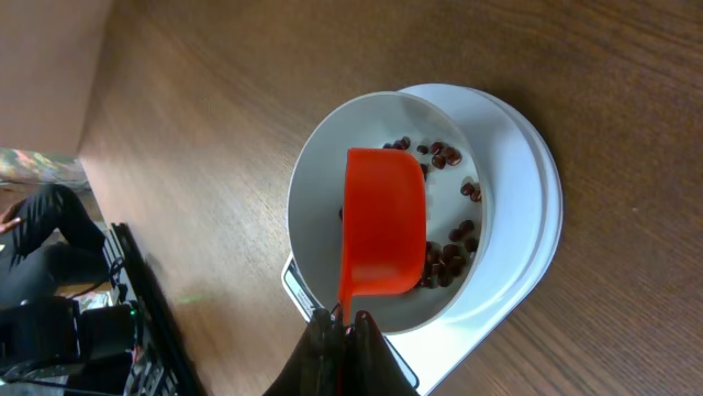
Which one is farther, camera-wise: the spot at column 417, row 112 or the spot at column 431, row 46?
Answer:
The spot at column 431, row 46
Distance from camera: which is greater, the spot at column 674, row 135 or the spot at column 91, row 109?
Answer:
The spot at column 91, row 109
Tell me the distance from the viewpoint to the spot at column 290, row 174.
Answer:
34.8 cm
How far into the scene is the spot at column 52, row 68, counting from the camera?
Answer:
73.2 cm
I need the actual distance from the spot at column 91, row 109 to the spot at column 431, row 46, not the on-screen one.
Answer:
82.5 cm
what is distance of the spot at column 682, row 127 to the camera
Answer:
16.9 cm
